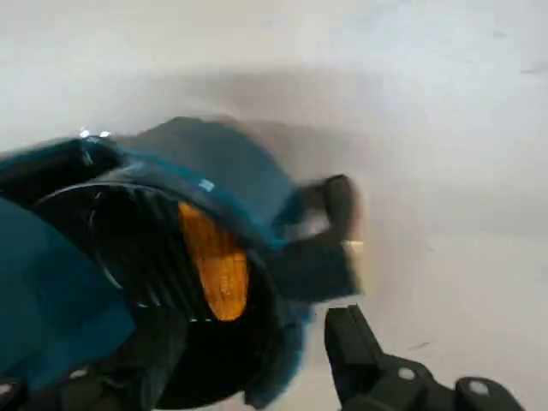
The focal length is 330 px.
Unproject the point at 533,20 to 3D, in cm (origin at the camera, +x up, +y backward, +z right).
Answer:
(13.0, -22.7, 17.7)

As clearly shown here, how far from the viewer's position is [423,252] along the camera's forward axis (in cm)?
30.3

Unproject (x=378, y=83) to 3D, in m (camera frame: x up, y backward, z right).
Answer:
(0.098, -0.256, 0.079)

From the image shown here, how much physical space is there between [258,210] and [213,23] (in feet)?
0.537

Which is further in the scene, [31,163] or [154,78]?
[154,78]

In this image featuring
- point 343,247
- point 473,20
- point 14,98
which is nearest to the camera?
point 343,247

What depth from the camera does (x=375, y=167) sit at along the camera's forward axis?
0.281 meters

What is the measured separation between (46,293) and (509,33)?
335 millimetres

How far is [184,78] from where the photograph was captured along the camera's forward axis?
27.6cm

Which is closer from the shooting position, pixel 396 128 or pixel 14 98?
pixel 396 128

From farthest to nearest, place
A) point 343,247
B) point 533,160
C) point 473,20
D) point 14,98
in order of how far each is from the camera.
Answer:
point 14,98 > point 533,160 > point 473,20 > point 343,247

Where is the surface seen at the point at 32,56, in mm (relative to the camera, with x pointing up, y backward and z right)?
(134, -289, -215)

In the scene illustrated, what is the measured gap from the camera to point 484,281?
30.5 cm

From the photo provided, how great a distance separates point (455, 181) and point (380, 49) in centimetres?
12.3

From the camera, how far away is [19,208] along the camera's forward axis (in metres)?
0.185

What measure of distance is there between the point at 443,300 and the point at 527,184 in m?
0.128

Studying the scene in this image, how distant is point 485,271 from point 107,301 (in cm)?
30.9

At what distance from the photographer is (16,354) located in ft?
0.500

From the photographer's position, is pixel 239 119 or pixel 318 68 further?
pixel 239 119

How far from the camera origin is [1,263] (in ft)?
0.527

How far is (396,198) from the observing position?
0.288 meters

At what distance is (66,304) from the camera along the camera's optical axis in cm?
17.6

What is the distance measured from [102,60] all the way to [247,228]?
0.215 m
